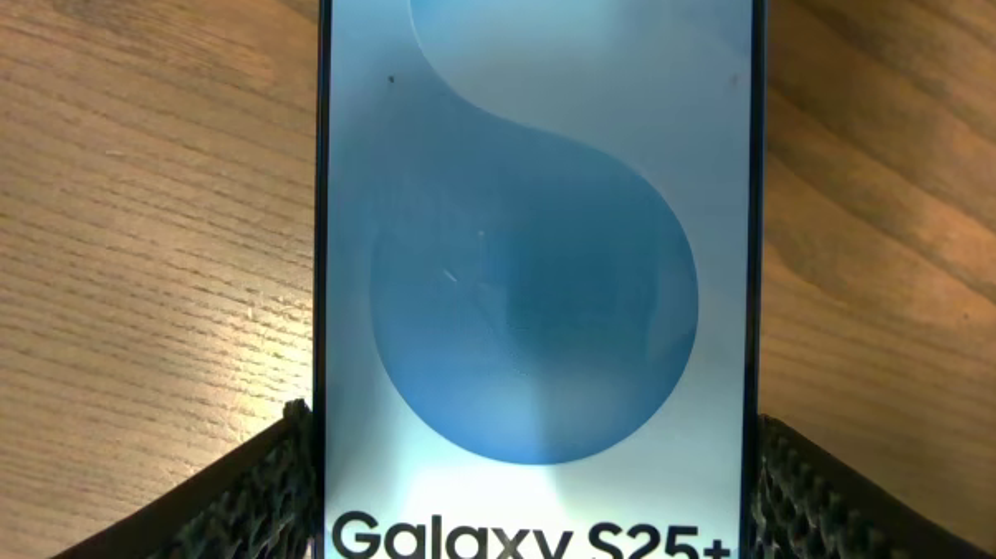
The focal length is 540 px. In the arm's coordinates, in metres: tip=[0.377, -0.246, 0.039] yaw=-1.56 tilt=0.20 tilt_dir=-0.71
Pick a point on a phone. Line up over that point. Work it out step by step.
Phone: at (541, 88)
Spot straight below the gripper: (528, 452)
Offset right in the image ≈ 0.002 m
Offset up in the image ≈ 0.062 m
Image right, in the arm's axes = (cos(yaw), sin(yaw)) = (cos(-1.56), sin(-1.56)) = (0.011, -1.000)
Image up, in the arm's axes = (-sin(yaw), cos(yaw)) = (1.000, 0.011)
Move = offset right × image right + offset up × image up = 0.002 × (0.011, -1.000) + 0.062 × (1.000, 0.011) = (0.062, -0.001) m
New position = tip + move = (0.377, -0.246) + (0.062, -0.001) = (0.439, -0.247) m
Length of the move = √(0.062² + (-0.001)²) = 0.062 m
Lined up before moving (within 0.02 m)? 0.062 ≥ 0.02, so no
